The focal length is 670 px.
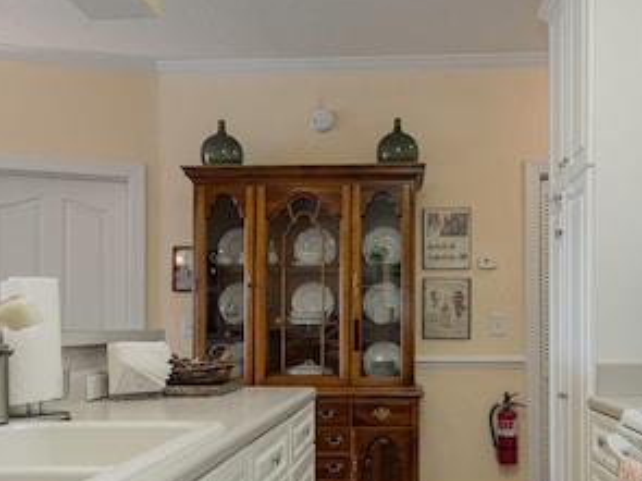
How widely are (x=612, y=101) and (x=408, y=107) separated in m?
1.80

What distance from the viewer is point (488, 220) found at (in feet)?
12.0

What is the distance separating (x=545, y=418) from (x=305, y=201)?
174 centimetres

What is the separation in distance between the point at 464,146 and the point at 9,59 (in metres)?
2.51

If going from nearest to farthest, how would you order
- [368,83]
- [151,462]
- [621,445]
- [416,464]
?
1. [151,462]
2. [621,445]
3. [416,464]
4. [368,83]

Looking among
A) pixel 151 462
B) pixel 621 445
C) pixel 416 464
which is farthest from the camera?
pixel 416 464

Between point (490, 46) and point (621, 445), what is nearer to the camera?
point (621, 445)

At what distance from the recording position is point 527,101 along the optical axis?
372cm

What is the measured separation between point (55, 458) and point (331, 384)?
1959mm

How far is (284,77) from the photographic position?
3.94 m

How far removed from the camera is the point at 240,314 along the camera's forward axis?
358cm

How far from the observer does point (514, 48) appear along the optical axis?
364 cm

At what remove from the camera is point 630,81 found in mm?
2085

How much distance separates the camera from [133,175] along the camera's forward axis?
3.95 metres

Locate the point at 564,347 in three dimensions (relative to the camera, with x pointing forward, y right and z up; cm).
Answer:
(230, 87, -38)

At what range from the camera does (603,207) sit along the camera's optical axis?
6.73ft

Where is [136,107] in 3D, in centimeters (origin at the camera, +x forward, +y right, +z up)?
(401, -103, 73)

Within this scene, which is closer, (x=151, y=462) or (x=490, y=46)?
(x=151, y=462)

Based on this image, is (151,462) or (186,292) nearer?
(151,462)

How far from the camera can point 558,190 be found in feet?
8.14

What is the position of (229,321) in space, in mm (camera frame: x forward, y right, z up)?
(3580, -475, -438)

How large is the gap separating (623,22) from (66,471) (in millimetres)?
1989

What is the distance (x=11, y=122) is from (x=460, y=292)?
103 inches
